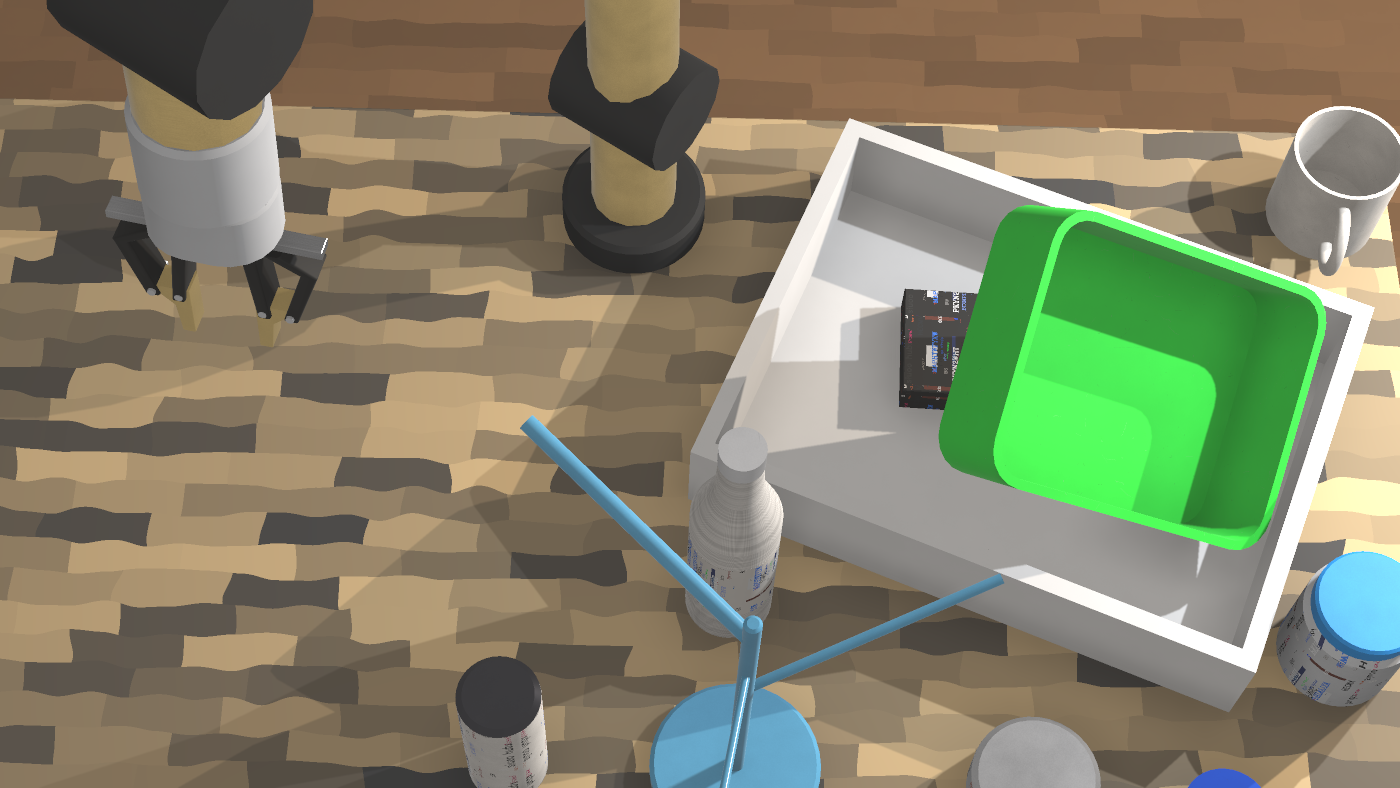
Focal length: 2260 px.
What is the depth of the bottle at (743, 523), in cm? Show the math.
True span ≈ 5.8 cm
Edges: (690, 516), (781, 528)
Span in pixels = √((781 − 690)² + (528 − 516)²) = 92 px
Depth = focal length × true span / span in pixels = 2260 × 5.8 / 92 = 142.5 cm
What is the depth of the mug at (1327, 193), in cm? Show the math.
True span ≈ 11.6 cm
Edges: (1296, 252), (1372, 113)
Span in pixels = √((1372 − 1296)² + (252 − 113)²) = 158 px
Depth = focal length × true span / span in pixels = 2260 × 11.6 / 158 = 165.9 cm
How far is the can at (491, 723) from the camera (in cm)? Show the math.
True span ≈ 5.1 cm
Edges: (460, 727), (543, 719)
Span in pixels = √((543 − 460)² + (727 − 719)²) = 83 px
Depth = focal length × true span / span in pixels = 2260 × 5.1 / 83 = 138.9 cm
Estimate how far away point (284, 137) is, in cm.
173.4
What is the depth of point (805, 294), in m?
1.677
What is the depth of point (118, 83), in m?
2.793
